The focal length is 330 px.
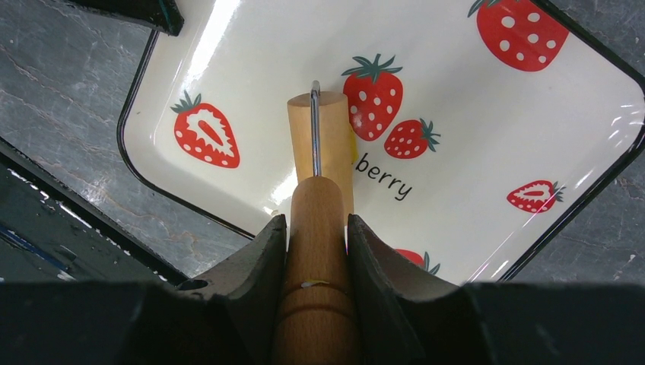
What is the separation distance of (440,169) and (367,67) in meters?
0.104

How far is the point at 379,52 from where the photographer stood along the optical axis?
0.241m

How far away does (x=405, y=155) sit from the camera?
271 mm

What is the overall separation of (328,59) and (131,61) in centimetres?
15.1

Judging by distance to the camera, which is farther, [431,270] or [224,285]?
[431,270]

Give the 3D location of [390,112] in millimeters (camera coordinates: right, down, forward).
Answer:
(54, -56, 258)

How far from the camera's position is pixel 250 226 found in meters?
0.290

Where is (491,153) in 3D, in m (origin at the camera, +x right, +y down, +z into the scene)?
(0.140, -0.025, 0.269)

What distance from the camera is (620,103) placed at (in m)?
0.248

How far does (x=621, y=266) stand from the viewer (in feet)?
1.021

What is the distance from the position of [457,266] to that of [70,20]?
1.239 feet

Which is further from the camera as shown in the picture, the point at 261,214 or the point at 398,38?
the point at 261,214

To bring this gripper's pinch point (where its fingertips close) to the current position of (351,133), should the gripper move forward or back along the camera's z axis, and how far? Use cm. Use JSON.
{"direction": "forward", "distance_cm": 11.5}

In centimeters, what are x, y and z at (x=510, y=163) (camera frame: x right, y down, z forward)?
(15.7, -1.7, 27.1)

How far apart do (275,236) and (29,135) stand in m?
0.286

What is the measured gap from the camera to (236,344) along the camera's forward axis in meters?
0.058

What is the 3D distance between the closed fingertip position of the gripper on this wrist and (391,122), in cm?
14.1

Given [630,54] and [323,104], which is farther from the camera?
[630,54]

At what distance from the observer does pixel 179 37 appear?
23.9 cm

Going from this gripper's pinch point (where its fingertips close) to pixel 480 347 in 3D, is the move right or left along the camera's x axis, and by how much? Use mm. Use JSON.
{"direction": "right", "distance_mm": 16}

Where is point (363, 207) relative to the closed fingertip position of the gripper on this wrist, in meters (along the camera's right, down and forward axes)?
(0.039, 0.004, 0.140)

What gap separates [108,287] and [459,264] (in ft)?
1.053

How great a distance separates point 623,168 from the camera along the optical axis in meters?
0.261

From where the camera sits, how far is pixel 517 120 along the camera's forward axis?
258 mm

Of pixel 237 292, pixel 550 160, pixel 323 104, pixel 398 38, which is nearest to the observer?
pixel 237 292

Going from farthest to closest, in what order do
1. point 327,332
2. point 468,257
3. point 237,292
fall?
1. point 468,257
2. point 327,332
3. point 237,292

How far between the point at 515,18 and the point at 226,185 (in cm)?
25.5
